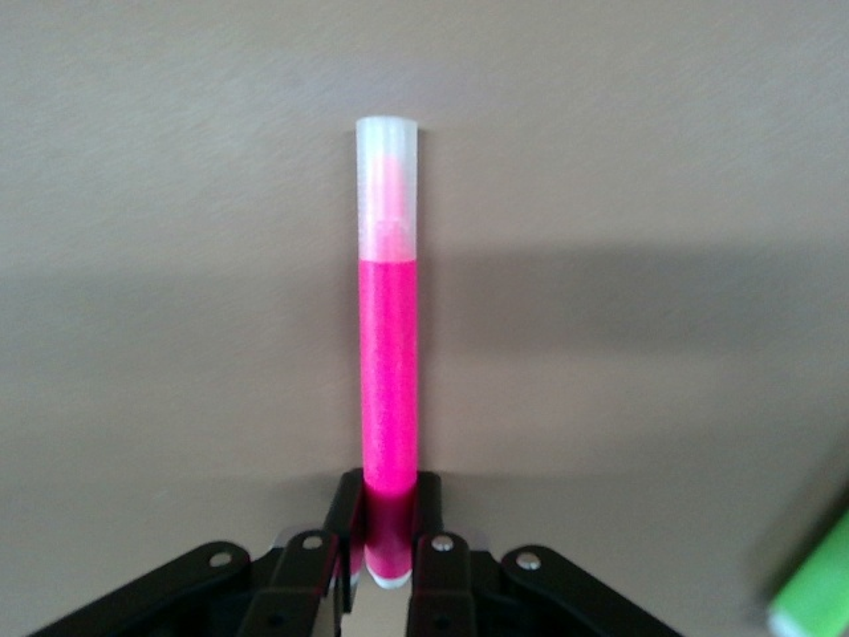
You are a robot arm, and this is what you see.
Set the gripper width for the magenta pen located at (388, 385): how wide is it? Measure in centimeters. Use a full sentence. Edge to edge, the magenta pen located at (388, 385) spans 1.5 cm.
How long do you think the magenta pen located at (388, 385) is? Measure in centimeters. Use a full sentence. At its longest, the magenta pen located at (388, 385) measures roughly 12.8 cm.
